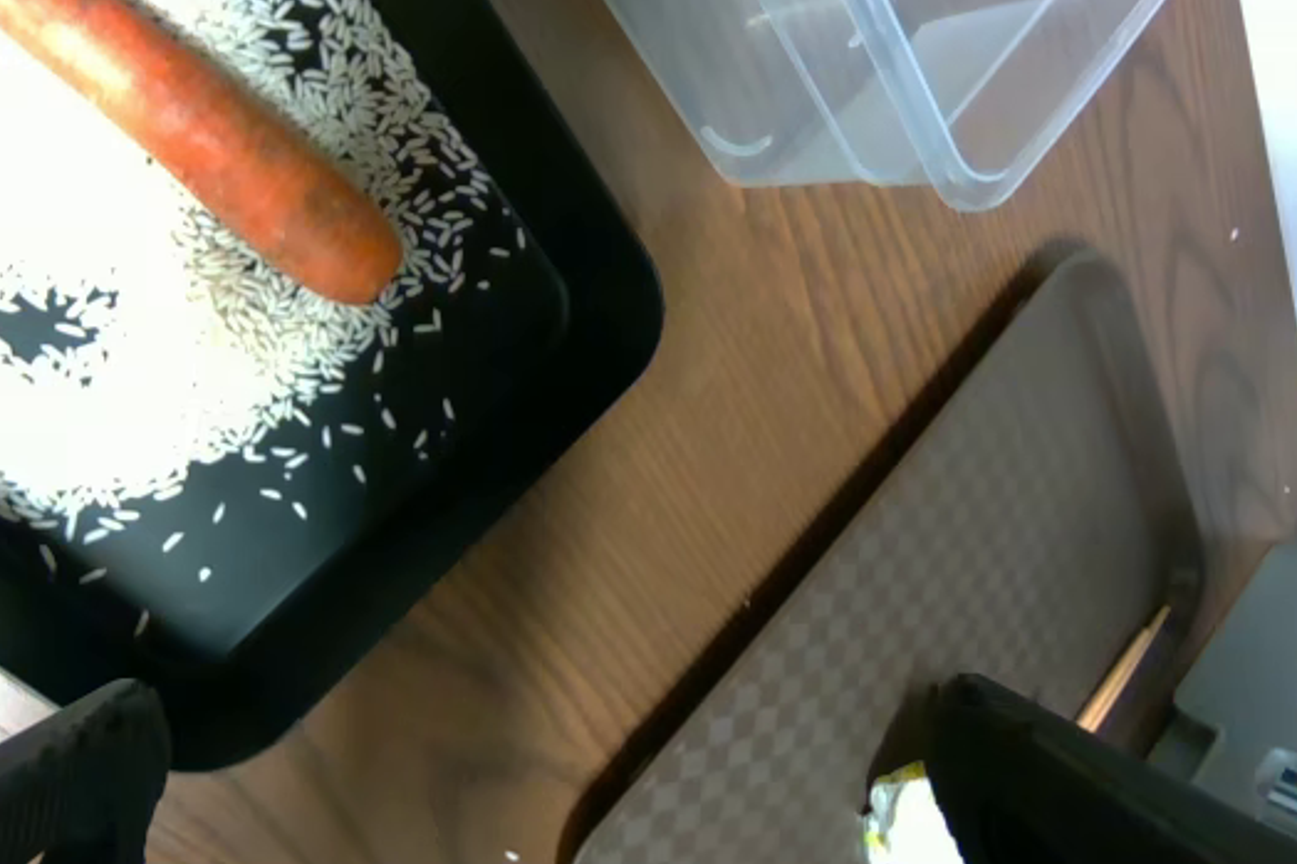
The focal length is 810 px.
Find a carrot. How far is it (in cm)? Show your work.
Pixel: (248, 164)
Opposite edges: (155, 157), (227, 75)
Apparent size = sqrt((227 - 155)^2 + (157 - 75)^2) = 109 px
True size ≈ 2.6 cm
Depth = focal length * true size / apparent size = 810 * 2.6 / 109 = 19.3 cm
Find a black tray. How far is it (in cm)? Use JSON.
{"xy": [248, 647], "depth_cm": 23.3}
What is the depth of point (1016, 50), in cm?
25.3
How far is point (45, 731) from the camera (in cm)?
7.7
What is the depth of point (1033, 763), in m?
0.08
